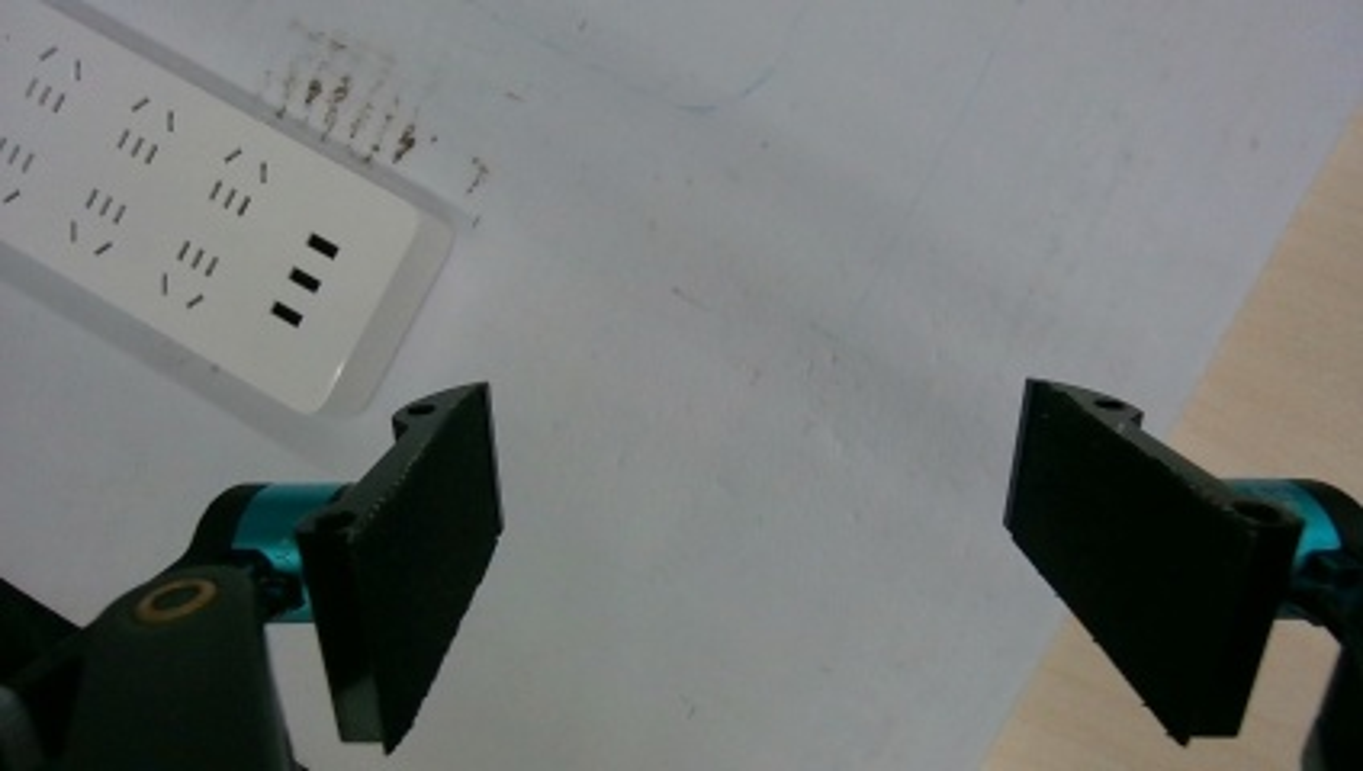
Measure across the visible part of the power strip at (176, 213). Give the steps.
Actual size ~ 8.5 cm
Opposite edges: (123, 307), (238, 107)
Apparent size = sqrt((238 - 123)**2 + (307 - 107)**2) = 231 px
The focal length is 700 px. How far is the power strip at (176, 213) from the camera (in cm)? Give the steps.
Distance = focal length * actual size / apparent size = 700 * 8.5 / 231 = 25.8 cm
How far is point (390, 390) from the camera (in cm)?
27.7
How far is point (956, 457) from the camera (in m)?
0.261
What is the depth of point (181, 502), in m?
0.283
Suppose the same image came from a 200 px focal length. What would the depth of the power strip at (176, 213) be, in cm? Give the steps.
Distance = focal length * actual size / apparent size = 200 * 8.5 / 231 = 7.4 cm
